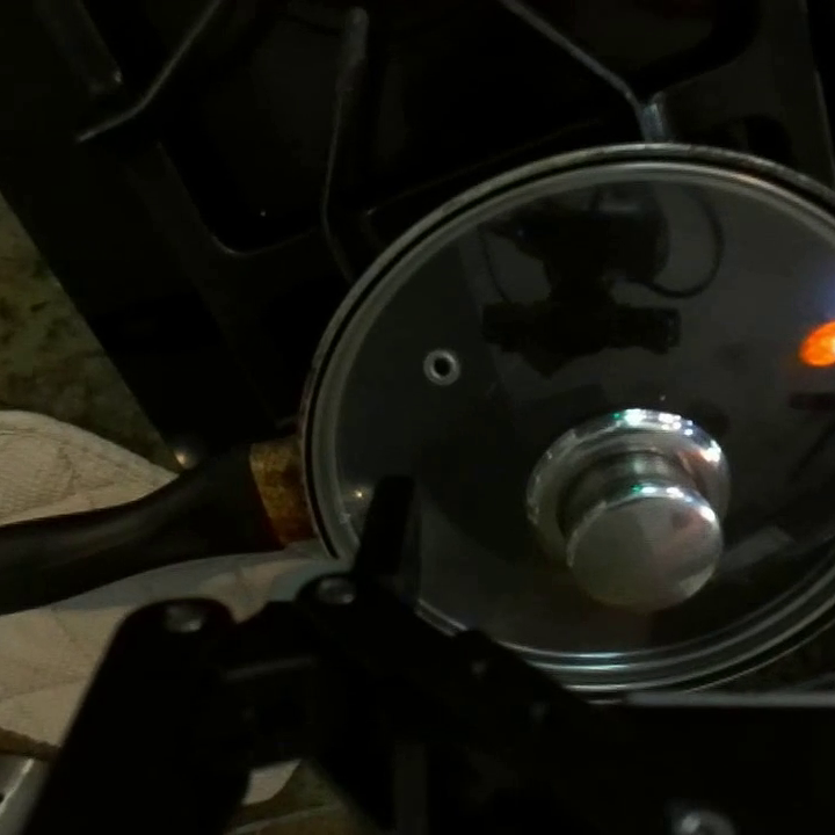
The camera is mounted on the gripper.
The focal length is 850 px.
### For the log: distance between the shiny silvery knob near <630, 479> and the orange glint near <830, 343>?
About 74 millimetres apart.

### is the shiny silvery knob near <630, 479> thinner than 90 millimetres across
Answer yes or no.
Yes.

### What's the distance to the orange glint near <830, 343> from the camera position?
Roughly 248 millimetres.

